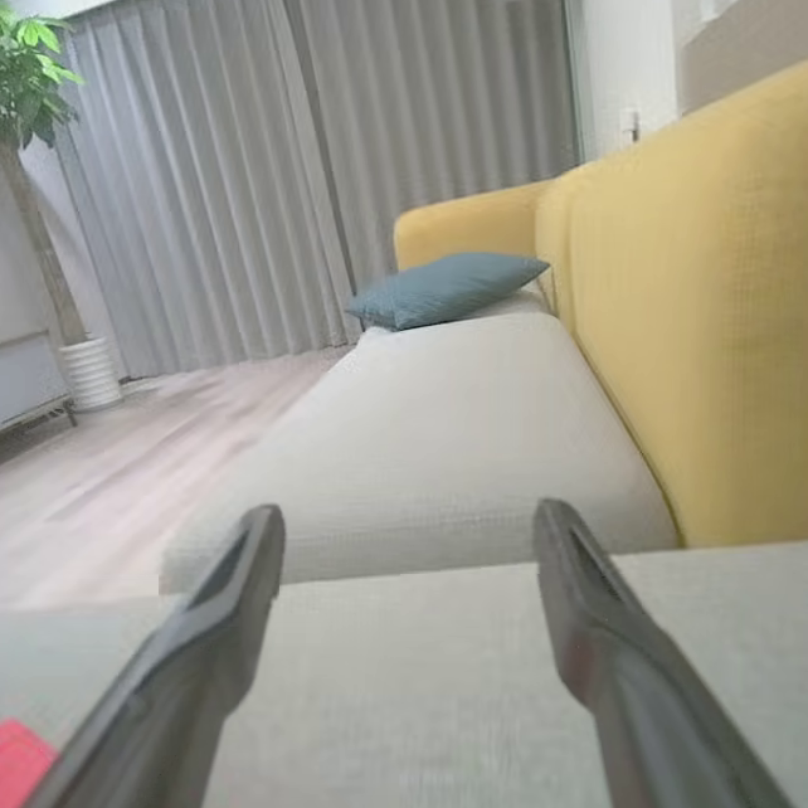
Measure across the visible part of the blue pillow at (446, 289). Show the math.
Physical span ≈ 51.9 cm
Endpoints: (360, 318), (537, 259)
Apparent span = sqrt((537 - 360)^2 + (318 - 259)^2) = 187 px
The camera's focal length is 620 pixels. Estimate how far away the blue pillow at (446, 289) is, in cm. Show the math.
Depth = focal length * physical span / apparent span = 620 * 51.9 / 187 = 172.1 cm
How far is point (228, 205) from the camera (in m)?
3.648
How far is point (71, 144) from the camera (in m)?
3.631
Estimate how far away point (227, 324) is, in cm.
392.8
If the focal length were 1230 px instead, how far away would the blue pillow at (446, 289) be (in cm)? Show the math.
Depth = focal length * physical span / apparent span = 1230 * 51.9 / 187 = 341.4 cm
